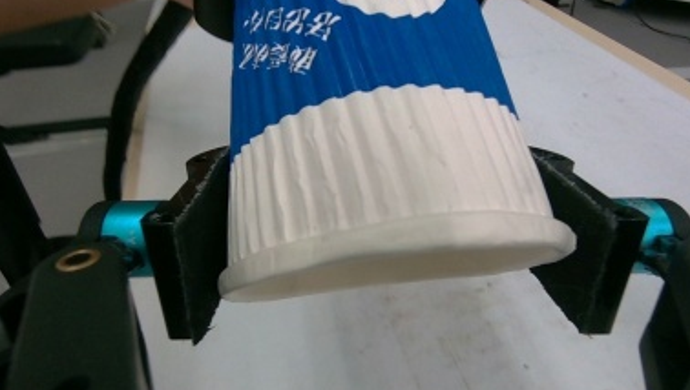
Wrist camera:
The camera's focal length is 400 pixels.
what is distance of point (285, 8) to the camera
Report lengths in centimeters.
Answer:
8.4 cm
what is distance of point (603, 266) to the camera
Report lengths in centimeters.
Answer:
8.1 cm
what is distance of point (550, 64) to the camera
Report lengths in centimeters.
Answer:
43.5 cm
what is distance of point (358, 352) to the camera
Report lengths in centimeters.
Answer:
20.6 cm
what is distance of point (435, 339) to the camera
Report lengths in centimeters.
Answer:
21.1 cm
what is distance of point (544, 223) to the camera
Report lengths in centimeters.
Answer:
7.4 cm
